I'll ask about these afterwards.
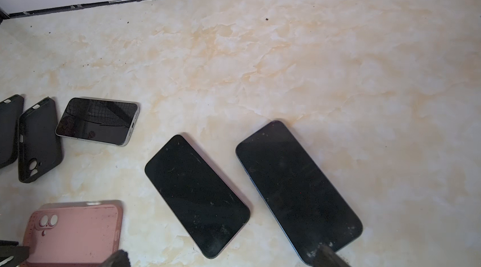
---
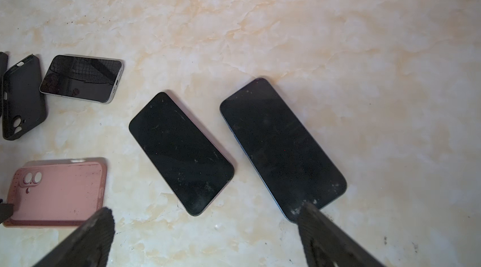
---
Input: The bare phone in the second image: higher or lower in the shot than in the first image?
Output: higher
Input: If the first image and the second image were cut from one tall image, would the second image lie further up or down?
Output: down
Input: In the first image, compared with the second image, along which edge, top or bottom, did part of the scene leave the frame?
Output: bottom
